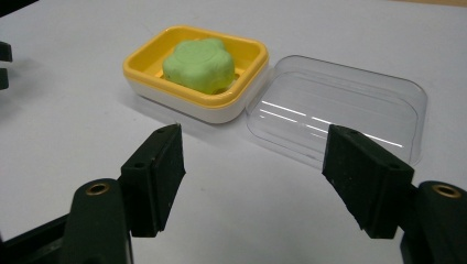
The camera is 16.4 centimetres above the table.
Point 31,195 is 0.0 centimetres above the table.
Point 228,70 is 3.5 centimetres above the table.
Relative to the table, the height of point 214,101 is 3.4 centimetres.
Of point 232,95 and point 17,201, point 232,95 is higher.
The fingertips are 7.2 centimetres off the table.
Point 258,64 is 3.5 centimetres above the table.
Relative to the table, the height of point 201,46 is 4.7 centimetres.
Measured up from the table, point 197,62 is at 4.6 centimetres.
